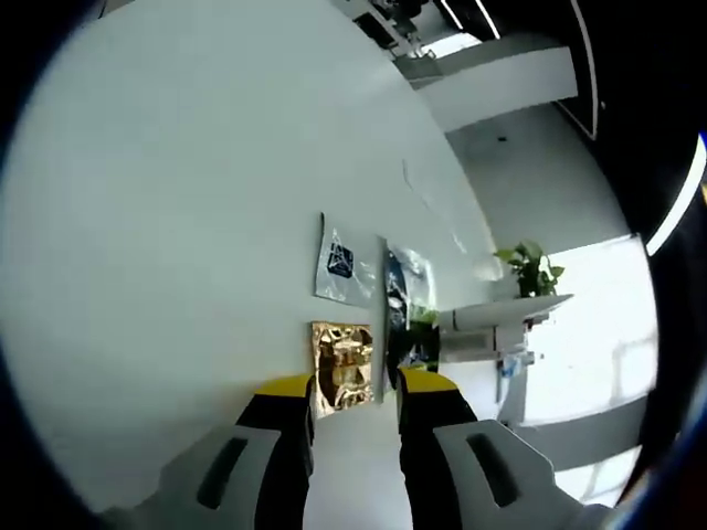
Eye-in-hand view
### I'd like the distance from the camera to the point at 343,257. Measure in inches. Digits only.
7.0

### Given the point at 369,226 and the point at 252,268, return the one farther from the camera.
point at 369,226

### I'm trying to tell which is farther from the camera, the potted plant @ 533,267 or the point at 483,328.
potted plant @ 533,267

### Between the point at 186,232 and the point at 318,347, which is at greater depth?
point at 318,347

